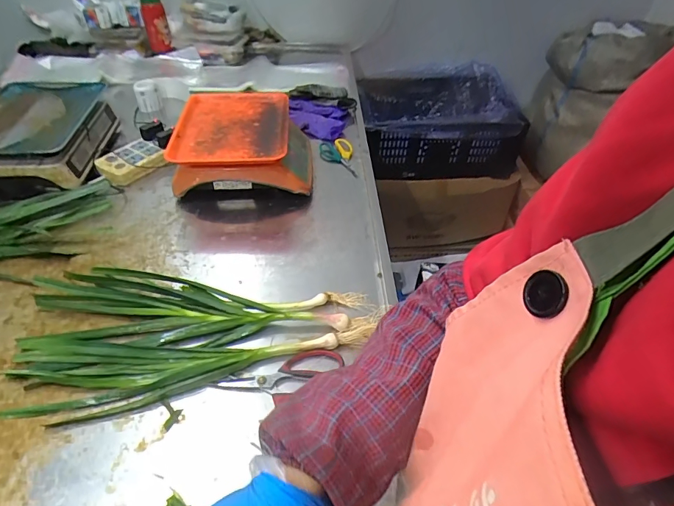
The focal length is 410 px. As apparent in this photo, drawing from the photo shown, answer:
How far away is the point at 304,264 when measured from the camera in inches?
30.21

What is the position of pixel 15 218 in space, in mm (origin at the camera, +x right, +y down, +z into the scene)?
(-619, -67, 793)

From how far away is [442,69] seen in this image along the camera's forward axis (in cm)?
167.6

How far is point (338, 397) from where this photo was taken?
29.2cm

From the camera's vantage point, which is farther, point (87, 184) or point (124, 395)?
point (87, 184)

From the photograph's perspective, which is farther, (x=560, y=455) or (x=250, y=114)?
(x=250, y=114)

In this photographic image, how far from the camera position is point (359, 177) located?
95.2 cm

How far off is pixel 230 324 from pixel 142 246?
28.9 cm

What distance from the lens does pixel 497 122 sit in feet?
4.73

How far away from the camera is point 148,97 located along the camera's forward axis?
1.12 metres

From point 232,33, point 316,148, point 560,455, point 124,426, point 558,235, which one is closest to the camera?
point 560,455

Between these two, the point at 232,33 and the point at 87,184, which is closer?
the point at 87,184

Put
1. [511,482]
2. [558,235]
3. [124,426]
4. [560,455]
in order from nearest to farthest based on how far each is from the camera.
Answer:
[560,455] → [511,482] → [558,235] → [124,426]

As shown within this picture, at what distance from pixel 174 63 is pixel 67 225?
0.80m

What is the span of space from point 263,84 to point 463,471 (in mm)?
1346

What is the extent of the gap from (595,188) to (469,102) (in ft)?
5.36

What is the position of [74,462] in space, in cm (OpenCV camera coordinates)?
(-32.4, 25.9, 50.8)

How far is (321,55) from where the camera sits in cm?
154.7

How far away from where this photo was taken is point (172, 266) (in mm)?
745

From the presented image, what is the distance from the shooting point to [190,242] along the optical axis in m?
0.80

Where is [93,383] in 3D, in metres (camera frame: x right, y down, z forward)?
(-0.342, 0.183, 0.576)

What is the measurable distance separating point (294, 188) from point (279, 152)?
0.271ft

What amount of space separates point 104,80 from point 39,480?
1215 mm
